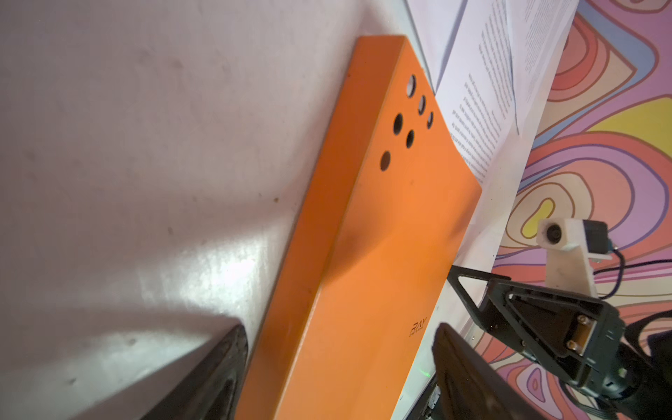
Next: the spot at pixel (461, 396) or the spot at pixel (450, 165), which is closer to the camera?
The spot at pixel (461, 396)

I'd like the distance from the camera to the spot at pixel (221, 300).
83 millimetres

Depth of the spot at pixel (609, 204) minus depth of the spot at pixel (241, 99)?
360 millimetres

